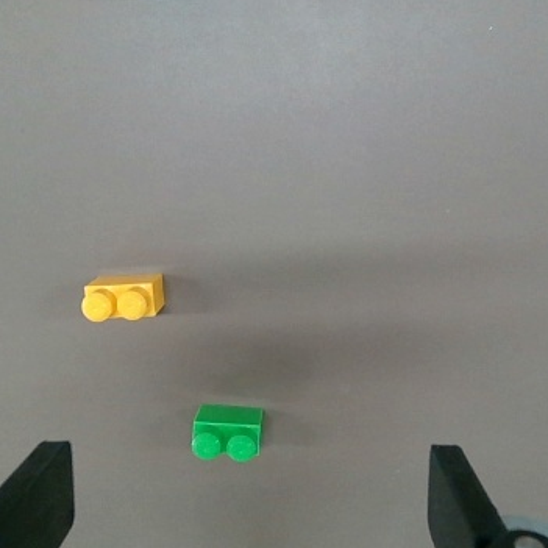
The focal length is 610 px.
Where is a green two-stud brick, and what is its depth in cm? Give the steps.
Pixel: (230, 430)
Endpoints: (192, 430), (259, 435)
Size in the image = √((259 - 192)² + (435 - 430)²) = 67 px
Physical size ≈ 6.3 cm
Depth = focal length × physical size / size in the image = 610 × 6.3 / 67 = 57.4 cm
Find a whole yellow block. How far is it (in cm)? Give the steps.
Pixel: (128, 297)
Endpoints: (83, 299), (162, 296)
Size in the image = √((162 - 83)² + (299 - 296)²) = 79 px
Physical size ≈ 6.9 cm
Depth = focal length × physical size / size in the image = 610 × 6.9 / 79 = 53.3 cm
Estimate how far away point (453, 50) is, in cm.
53.7
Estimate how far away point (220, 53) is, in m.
0.542
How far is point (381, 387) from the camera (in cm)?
59.0
